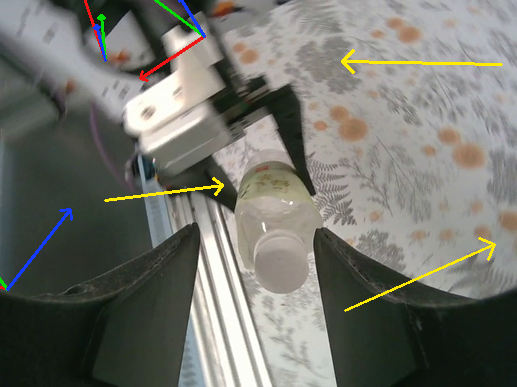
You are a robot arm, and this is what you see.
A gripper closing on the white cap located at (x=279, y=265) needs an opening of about 2.9cm.
